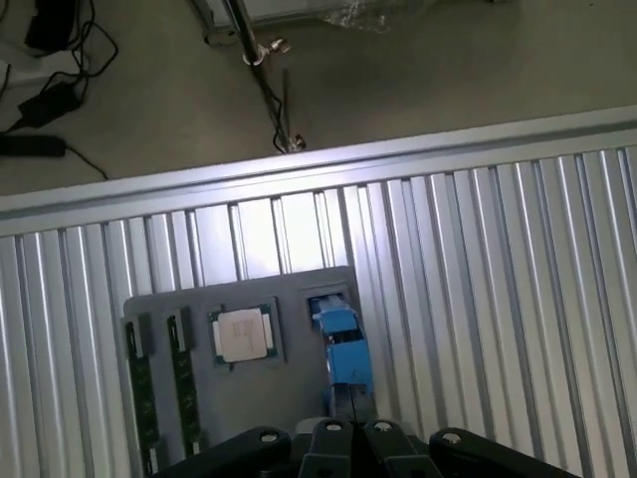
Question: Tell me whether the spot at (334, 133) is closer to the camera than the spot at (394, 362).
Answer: No

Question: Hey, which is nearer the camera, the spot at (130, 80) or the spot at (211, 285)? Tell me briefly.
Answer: Closer: the spot at (211, 285)

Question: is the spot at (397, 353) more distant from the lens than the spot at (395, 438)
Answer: Yes

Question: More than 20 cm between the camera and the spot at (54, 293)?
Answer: Yes

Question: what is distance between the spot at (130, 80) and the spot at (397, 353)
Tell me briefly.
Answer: Approximately 124.6 cm.

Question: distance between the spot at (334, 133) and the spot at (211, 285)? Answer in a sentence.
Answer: They're about 94.2 cm apart.

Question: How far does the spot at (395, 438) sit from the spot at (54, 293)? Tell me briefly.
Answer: Just about 36.5 cm.

